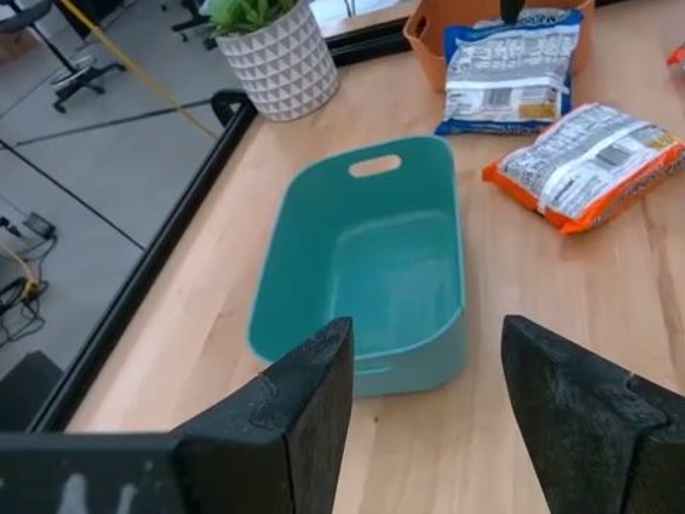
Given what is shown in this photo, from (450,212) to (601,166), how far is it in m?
0.129

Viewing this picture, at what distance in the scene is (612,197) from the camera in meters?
0.325

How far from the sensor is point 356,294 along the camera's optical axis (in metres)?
0.404

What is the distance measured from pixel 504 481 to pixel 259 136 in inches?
22.04

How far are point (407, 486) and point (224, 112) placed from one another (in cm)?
64.3

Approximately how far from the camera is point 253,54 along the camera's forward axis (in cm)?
60.1

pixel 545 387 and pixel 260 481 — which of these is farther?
pixel 545 387

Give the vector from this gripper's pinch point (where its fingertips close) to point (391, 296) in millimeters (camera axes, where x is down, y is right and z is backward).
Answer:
(13, 21, -280)

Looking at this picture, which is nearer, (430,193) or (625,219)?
(625,219)

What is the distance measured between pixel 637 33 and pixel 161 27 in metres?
5.706

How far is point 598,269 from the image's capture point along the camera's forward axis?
1.066 ft

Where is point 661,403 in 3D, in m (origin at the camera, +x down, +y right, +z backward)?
(0.021, 0.045, -0.060)

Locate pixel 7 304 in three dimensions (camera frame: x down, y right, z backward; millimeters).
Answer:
(243, -1680, -2493)

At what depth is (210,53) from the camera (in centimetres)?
406.1

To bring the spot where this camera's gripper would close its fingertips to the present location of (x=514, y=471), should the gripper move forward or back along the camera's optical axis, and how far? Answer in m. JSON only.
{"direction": "forward", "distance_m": 0.154}

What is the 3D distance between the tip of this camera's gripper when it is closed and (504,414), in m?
0.213

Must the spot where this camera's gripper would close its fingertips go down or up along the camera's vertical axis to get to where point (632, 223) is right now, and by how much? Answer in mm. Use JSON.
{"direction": "up", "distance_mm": 46}

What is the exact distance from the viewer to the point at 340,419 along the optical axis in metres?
0.087

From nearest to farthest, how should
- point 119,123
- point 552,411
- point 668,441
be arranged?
1. point 668,441
2. point 552,411
3. point 119,123

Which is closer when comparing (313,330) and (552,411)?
(552,411)

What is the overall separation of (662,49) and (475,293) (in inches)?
14.12

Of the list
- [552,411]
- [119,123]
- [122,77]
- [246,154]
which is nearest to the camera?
[552,411]

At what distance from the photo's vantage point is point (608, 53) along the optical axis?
1.608ft

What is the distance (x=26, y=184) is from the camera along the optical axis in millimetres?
3592

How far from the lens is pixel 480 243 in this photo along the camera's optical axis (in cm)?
38.8

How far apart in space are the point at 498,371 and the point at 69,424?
1.278 ft

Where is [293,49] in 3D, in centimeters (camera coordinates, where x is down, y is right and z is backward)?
(-26.7, -6.2, -60.5)
